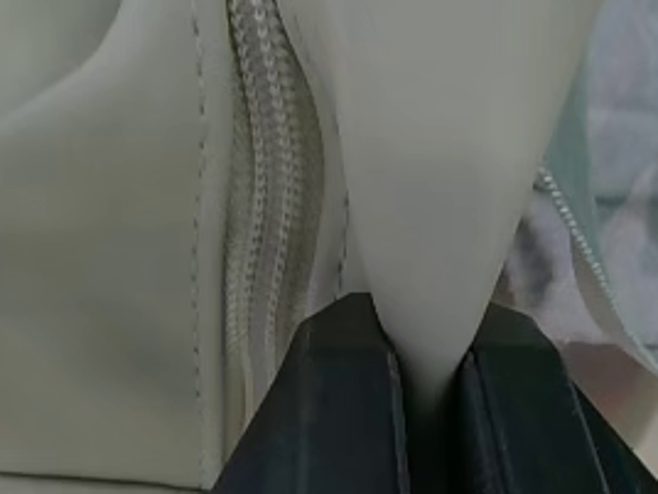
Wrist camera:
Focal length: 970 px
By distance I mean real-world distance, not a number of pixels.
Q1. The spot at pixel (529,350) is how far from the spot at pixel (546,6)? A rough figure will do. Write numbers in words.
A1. three centimetres

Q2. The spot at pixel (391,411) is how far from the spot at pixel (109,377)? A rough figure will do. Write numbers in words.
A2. six centimetres

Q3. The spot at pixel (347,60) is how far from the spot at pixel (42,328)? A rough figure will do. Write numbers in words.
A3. six centimetres

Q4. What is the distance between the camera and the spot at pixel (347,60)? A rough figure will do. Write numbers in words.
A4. nine centimetres

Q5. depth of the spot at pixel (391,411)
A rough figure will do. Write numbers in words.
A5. seven centimetres

